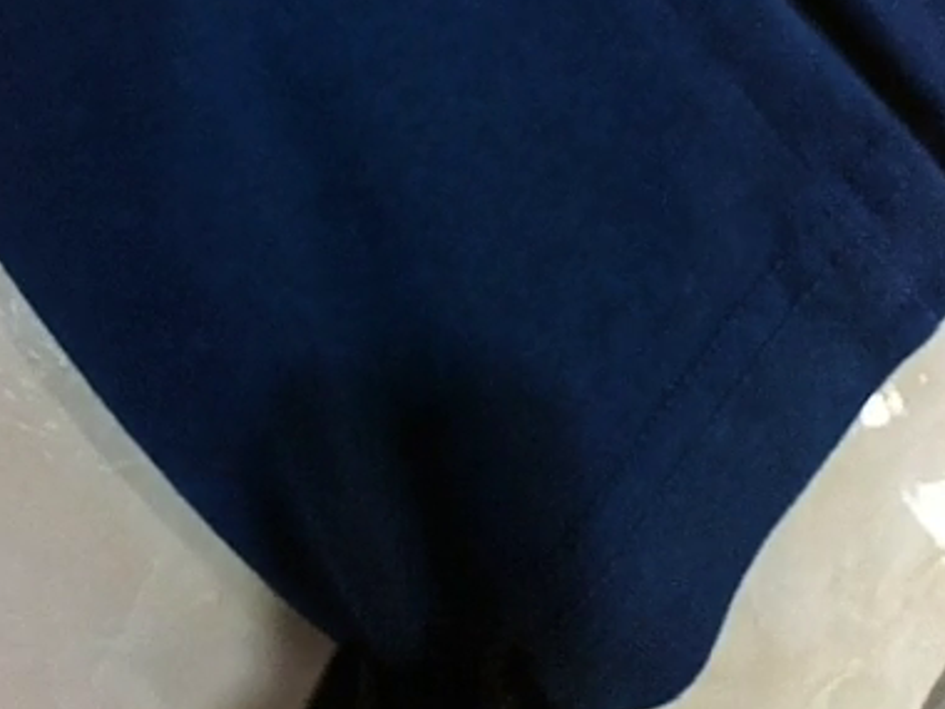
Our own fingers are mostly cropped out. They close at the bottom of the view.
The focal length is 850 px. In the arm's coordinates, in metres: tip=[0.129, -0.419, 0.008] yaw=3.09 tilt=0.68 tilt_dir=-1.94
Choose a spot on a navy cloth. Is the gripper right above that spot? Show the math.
Navy cloth: pixel (486, 85)
Where the gripper would land: (418, 671)
Error right in the image ≈ 0.008 m
Error up in the image ≈ 0.078 m
Image right, in the arm's axes = (cos(yaw), sin(yaw)) = (cos(3.09), sin(3.09)) = (-0.999, 0.052)
Image up, in the arm's axes = (-sin(yaw), cos(yaw)) = (-0.052, -0.999)
Move = error right × image right + error up × image up = 0.008 × (-0.999, 0.052) + 0.078 × (-0.052, -0.999) = (-0.012, -0.078) m
Target = tip + move = (0.129, -0.419) + (-0.012, -0.078) = (0.117, -0.497) m
Length of the move = √((-0.012)² + (-0.078)²) = 0.079 m
Lined up (within 0.02 m)? 0.079 ≥ 0.02, so no
